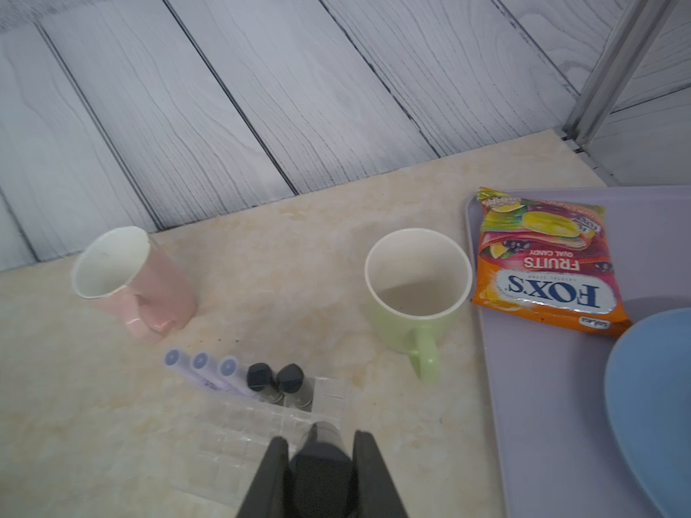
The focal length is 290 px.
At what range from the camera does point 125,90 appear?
1.068 ft

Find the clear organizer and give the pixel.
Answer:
[236, 434]

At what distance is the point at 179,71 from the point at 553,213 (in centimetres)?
44.3

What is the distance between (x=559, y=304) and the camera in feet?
0.960

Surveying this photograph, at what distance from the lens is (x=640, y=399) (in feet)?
0.851

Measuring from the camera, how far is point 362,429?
26.8 cm

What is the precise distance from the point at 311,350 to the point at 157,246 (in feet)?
0.633

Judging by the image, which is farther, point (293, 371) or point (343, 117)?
point (343, 117)

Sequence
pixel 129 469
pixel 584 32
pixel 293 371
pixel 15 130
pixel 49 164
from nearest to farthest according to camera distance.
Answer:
pixel 293 371 → pixel 129 469 → pixel 15 130 → pixel 49 164 → pixel 584 32

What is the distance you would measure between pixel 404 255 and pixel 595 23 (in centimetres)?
37.1

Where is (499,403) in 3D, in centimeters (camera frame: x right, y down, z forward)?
(13.7, 12.2, 27.4)

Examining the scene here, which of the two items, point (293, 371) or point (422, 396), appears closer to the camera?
point (293, 371)

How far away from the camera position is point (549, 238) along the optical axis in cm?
32.7

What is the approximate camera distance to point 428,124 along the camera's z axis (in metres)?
0.445

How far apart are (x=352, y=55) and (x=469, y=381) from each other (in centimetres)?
36.0

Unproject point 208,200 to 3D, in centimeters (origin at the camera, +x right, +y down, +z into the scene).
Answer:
(-21.7, -8.6, 44.1)

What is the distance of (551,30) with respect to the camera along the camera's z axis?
39.4 centimetres

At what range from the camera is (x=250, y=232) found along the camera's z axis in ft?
1.366
